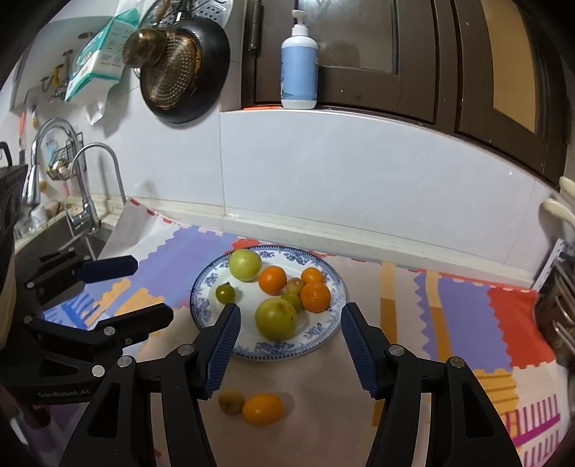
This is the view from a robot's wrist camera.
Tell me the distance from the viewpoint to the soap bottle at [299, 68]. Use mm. 255 mm
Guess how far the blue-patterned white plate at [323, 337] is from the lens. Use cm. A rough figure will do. 24 cm
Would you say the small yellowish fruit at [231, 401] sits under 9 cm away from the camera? no
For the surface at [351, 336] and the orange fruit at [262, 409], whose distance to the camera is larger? the orange fruit at [262, 409]
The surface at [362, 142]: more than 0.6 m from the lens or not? no
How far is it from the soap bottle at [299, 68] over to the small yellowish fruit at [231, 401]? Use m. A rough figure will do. 0.43 m
